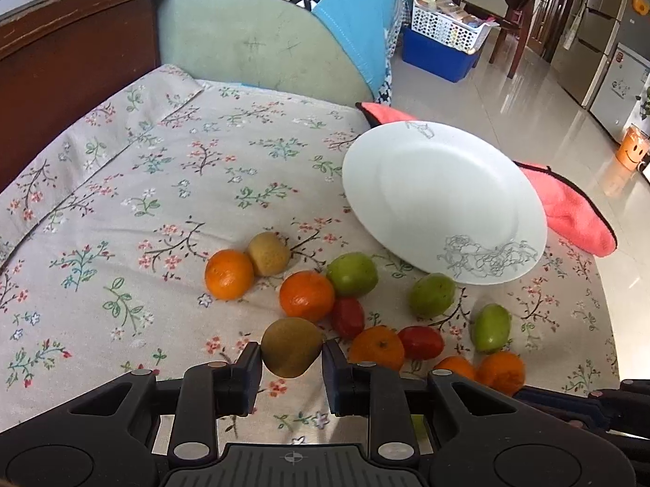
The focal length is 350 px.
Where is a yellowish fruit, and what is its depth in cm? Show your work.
Location: (267, 251)
Edges: (260, 233), (277, 274)
Size in pixels = √((277 - 260)² + (274 - 233)²) = 44 px
Physical size ≈ 2.9 cm
Distance from the camera = focal length × physical size / size in pixels = 350 × 2.9 / 44 = 23.1 cm
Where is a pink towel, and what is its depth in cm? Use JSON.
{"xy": [573, 215], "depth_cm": 28.5}
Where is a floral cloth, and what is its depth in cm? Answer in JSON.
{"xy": [75, 283], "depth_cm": 21.6}
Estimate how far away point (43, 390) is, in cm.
16.6
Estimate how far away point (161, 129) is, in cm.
35.6
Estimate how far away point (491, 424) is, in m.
0.064
